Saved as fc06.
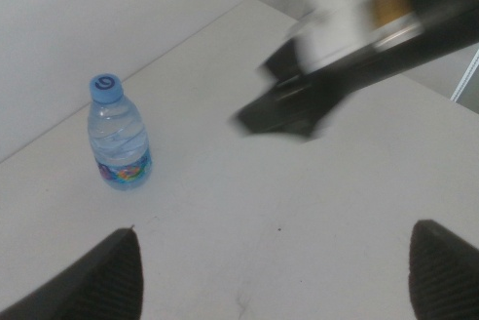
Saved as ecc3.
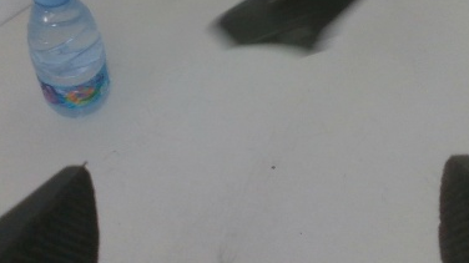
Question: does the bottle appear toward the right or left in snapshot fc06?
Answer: Left.

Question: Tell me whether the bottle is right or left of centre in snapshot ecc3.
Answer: Left.

